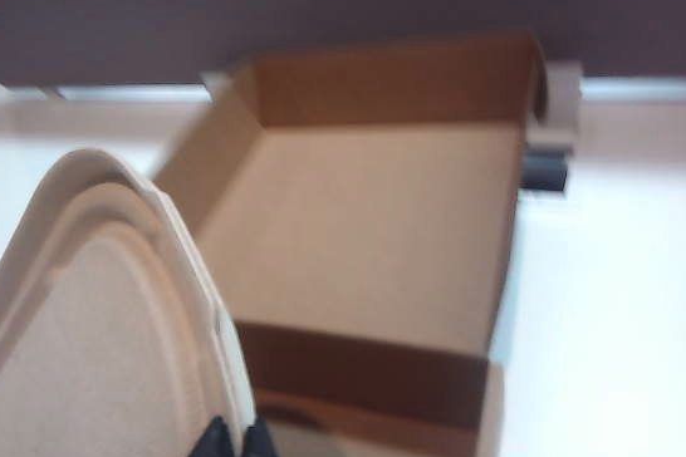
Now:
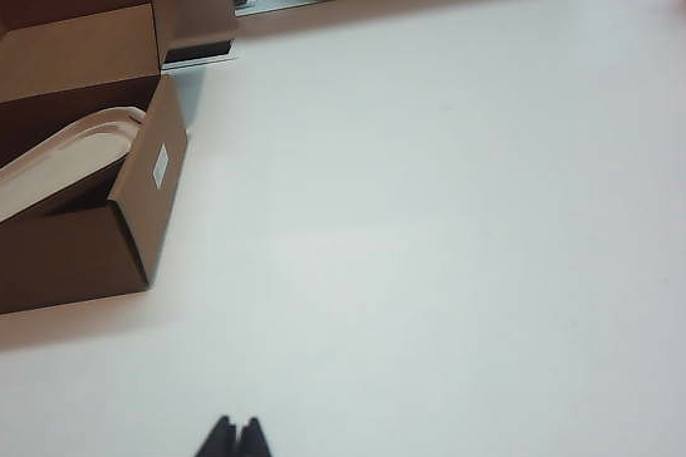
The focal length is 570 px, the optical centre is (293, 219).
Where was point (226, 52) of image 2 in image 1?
[560, 187]
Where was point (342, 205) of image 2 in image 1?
out of view
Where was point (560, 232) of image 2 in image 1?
out of view
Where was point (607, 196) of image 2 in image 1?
out of view
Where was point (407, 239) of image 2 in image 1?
out of view
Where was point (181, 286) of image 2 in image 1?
out of view
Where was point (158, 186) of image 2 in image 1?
out of view
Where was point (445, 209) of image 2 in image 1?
out of view
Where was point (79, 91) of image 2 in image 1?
[353, 342]
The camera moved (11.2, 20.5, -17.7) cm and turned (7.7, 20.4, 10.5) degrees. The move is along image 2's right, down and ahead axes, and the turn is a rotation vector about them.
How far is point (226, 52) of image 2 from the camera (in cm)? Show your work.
Same point in image 1: (560, 187)
Lens distortion: small
Without the rotation = (560, 187) rotated by (-7.7, -20.4, -10.5) degrees = (338, 237)
Parallax in y = 237 - 52 = 185 px
Pixels from centre = 237 - 219 = 18 px
Depth = (focal length * move down - pixels from centre * move ahead) / parallax = (570 * 20.5 - 18 * (-17.7)) / 185 = (11685 - (-318.6)) / 185 = 12003.6 / 185 = 64.9 cm
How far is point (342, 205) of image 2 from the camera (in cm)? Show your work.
Same point in image 1: out of view, so can't triangulate
Depth by eye ~ 36.9 cm
